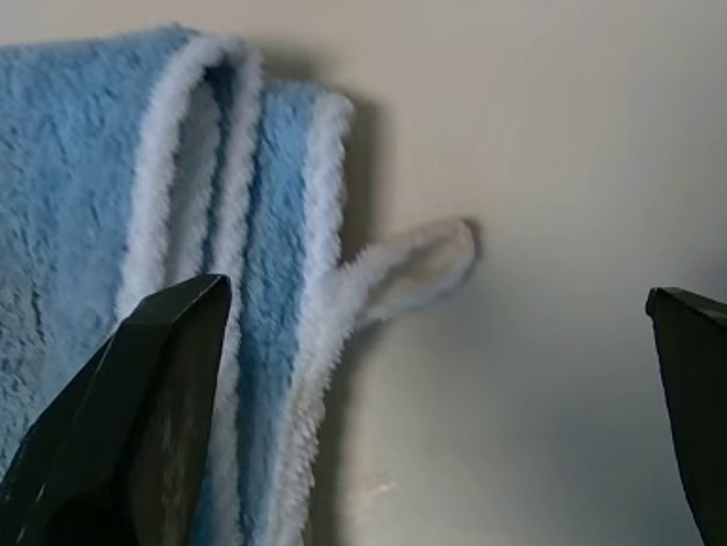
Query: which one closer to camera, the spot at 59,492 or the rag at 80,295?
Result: The spot at 59,492
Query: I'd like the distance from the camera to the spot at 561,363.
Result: Approx. 16.0 cm
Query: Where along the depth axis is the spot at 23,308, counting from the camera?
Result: Approx. 17.9 cm
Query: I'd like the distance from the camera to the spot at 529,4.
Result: Approx. 17.7 cm
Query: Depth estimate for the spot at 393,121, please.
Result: Approx. 18.4 cm
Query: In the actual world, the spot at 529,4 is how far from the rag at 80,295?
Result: Approx. 12.6 cm
